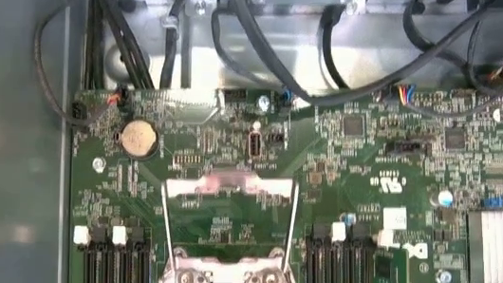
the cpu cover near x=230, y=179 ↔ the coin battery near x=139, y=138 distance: 5.6 centimetres
